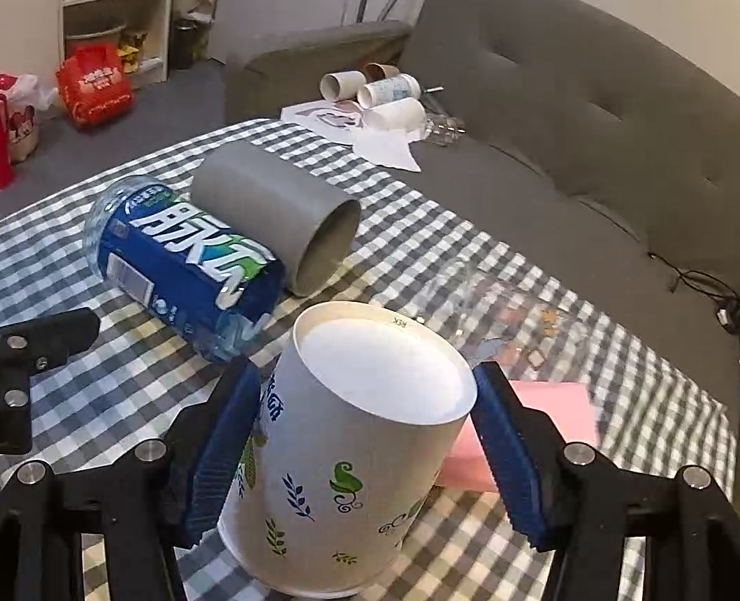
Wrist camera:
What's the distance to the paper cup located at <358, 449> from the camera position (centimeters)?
9.2 centimeters
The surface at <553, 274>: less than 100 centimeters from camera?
yes
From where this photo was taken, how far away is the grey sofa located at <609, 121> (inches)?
32.9 inches
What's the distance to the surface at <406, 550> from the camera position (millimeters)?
188 millimeters
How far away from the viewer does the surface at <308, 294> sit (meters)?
0.280 meters
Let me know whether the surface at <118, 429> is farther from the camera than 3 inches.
yes
